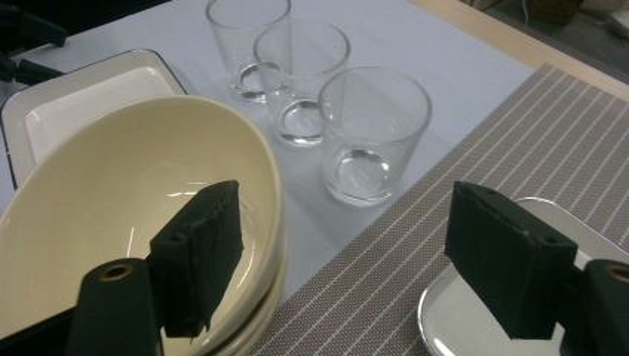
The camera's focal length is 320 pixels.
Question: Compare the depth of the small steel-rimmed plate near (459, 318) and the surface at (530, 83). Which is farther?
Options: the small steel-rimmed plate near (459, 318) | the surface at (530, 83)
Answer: the surface at (530, 83)

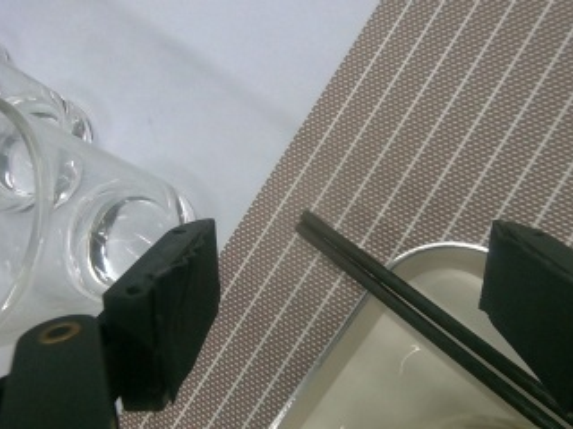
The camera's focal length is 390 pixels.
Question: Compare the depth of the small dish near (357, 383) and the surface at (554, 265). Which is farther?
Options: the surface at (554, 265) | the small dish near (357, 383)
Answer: the small dish near (357, 383)

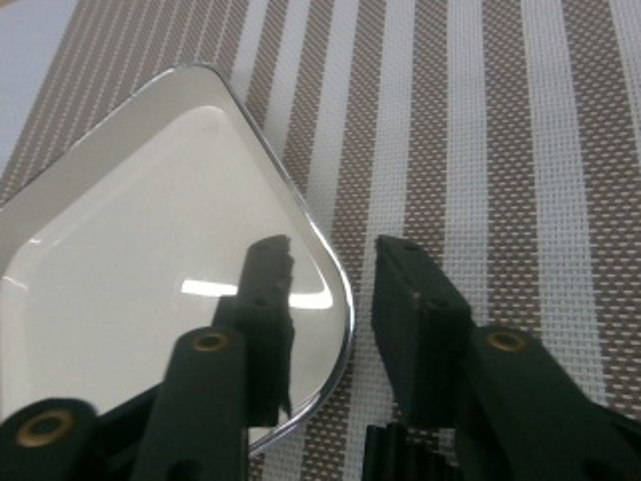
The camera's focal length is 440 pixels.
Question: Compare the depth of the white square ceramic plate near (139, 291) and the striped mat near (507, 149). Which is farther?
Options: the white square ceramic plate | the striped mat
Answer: the white square ceramic plate

